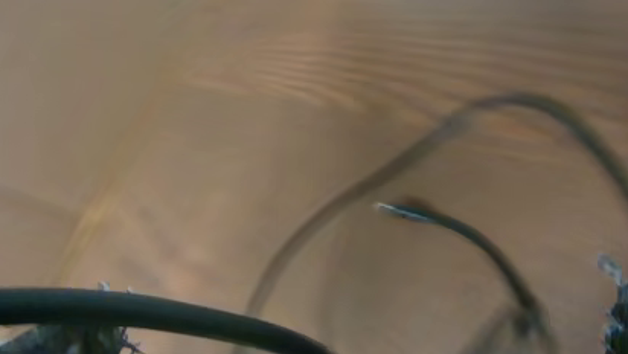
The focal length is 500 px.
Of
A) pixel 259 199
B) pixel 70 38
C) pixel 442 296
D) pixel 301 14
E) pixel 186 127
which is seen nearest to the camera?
pixel 442 296

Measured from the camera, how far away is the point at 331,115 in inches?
17.23

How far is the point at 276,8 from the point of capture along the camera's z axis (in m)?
0.631

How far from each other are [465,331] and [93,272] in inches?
23.61

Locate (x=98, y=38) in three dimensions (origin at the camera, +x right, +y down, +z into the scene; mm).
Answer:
(-320, -206, 752)

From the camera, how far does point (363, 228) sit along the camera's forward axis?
350 millimetres

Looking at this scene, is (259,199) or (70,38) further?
(70,38)

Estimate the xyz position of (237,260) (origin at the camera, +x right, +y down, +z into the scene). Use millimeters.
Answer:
(-68, 75, 456)

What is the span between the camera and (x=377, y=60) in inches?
16.53

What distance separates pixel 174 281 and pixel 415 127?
0.313 metres

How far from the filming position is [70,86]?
2.457ft

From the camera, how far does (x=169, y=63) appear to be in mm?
811

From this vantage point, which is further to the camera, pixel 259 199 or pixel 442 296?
pixel 259 199

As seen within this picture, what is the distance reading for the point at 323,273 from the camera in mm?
363

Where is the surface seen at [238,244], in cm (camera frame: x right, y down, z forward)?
(-6.8, 6.2, 46.4)

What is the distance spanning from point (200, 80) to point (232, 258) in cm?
35.0

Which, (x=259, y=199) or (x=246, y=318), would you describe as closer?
(x=246, y=318)

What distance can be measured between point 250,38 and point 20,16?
1.069 feet

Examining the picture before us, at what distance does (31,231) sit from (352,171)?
0.602 meters

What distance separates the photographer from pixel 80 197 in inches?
31.28

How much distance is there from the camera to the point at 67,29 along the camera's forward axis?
2.391 feet

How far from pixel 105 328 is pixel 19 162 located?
0.750 meters

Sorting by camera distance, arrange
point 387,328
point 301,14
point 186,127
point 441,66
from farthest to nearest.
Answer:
point 186,127 → point 301,14 → point 441,66 → point 387,328
